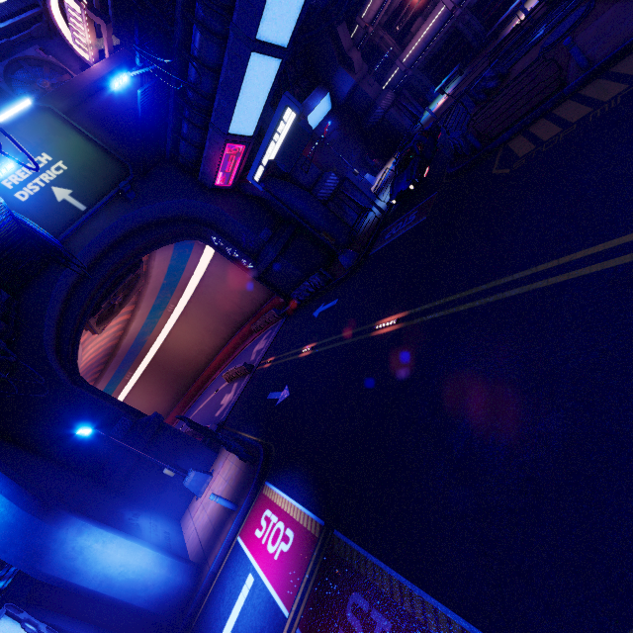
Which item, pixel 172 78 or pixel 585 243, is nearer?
pixel 585 243

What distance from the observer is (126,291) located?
2481 cm

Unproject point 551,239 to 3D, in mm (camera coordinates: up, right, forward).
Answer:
(1654, 5068, 6828)

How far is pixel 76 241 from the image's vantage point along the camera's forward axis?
16812 millimetres

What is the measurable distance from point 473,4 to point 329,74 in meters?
11.3

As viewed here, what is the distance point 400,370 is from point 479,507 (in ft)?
13.2

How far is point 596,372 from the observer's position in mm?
4547

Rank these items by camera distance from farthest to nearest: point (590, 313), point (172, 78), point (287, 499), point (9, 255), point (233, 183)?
point (233, 183), point (172, 78), point (9, 255), point (287, 499), point (590, 313)

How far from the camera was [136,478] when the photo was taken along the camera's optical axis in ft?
50.3

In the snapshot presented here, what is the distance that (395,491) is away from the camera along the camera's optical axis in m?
6.22

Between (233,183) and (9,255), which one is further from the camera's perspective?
(233,183)

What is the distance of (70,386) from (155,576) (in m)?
10.0

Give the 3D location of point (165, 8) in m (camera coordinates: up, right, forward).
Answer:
(11.61, -5.69, 11.93)

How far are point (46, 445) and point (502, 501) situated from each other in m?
18.3

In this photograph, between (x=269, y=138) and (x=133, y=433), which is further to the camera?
(x=133, y=433)

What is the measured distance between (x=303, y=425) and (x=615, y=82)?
13.4 metres

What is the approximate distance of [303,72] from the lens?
2703 centimetres

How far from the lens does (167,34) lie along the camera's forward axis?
13.2 m

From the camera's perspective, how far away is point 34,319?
15273mm

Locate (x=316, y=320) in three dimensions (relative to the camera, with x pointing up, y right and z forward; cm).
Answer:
(-25, 3, 1780)

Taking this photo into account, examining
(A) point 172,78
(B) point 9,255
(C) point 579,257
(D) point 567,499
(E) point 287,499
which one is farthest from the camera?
(A) point 172,78

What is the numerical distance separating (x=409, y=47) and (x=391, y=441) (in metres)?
32.2

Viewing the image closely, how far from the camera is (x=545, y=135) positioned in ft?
31.6
